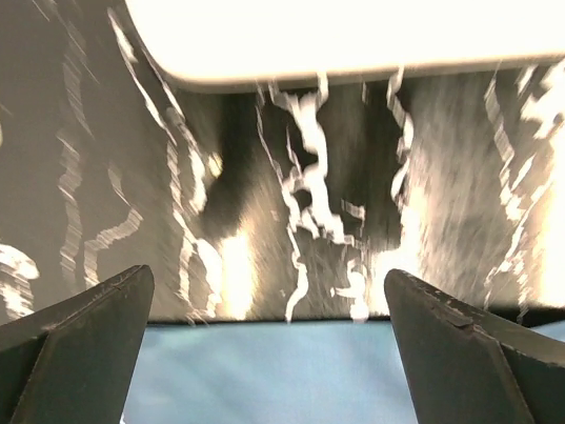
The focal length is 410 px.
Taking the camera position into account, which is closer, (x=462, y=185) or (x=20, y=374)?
(x=20, y=374)

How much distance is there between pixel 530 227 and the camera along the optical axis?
176 millimetres

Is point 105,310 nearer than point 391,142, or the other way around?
point 105,310

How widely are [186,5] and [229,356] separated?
160mm

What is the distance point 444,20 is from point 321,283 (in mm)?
118

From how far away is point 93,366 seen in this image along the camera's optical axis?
101mm

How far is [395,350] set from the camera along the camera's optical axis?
19.9cm

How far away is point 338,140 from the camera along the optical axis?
0.173m

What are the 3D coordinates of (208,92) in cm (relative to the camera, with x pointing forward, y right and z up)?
(17.2, -3.1, 5.0)

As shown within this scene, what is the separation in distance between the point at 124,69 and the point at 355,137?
10.1 centimetres

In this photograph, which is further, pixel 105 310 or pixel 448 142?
pixel 448 142

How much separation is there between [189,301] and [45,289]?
77 millimetres

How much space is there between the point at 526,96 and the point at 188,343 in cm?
18.8

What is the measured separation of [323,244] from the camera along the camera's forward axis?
187 millimetres

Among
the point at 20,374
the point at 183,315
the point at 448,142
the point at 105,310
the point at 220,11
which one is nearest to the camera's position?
the point at 20,374

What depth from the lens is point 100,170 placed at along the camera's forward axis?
0.609ft

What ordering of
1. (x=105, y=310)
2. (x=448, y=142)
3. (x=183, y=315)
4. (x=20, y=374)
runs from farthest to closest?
(x=183, y=315) → (x=448, y=142) → (x=105, y=310) → (x=20, y=374)

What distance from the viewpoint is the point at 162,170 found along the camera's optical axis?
18.3 cm

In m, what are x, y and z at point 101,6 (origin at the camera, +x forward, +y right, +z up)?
(0.166, -0.073, 0.083)

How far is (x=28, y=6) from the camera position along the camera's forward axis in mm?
168

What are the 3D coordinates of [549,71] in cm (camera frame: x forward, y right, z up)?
(15.9, 10.2, 5.4)

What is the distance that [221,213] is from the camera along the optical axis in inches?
7.34

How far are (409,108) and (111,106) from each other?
0.413 feet
